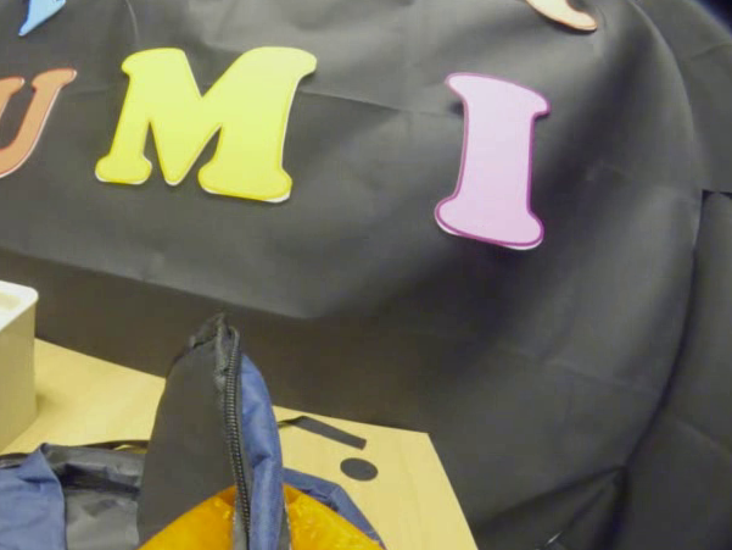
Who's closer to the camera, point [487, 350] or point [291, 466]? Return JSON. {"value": "point [291, 466]"}
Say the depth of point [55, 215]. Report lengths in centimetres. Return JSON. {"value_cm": 55.6}
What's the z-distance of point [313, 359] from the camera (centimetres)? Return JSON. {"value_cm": 59.2}
